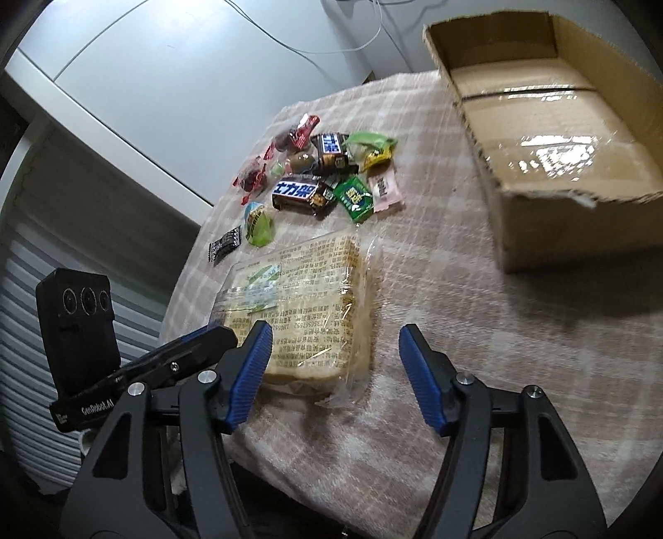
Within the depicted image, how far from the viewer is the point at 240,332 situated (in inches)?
5.86

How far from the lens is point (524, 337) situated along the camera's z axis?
0.304 feet

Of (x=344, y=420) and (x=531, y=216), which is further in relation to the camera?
(x=344, y=420)

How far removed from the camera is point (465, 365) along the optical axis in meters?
0.105

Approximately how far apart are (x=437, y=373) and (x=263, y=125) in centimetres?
49.1

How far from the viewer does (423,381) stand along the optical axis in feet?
0.264

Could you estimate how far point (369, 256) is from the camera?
0.169 m

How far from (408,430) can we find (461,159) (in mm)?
179

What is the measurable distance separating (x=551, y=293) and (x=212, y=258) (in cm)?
31.5

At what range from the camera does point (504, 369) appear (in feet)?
0.304

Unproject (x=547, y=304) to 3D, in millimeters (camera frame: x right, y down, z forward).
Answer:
(105, 21, 91)

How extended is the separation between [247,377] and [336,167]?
181mm

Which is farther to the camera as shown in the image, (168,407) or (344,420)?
(344,420)

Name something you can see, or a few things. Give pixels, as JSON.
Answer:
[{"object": "open cardboard box", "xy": [551, 125]}]

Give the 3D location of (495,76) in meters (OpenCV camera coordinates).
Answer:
(0.164, -0.188, 0.166)

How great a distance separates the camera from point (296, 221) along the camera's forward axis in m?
0.228

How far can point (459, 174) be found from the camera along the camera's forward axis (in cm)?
15.7

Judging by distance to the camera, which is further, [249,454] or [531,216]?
[249,454]
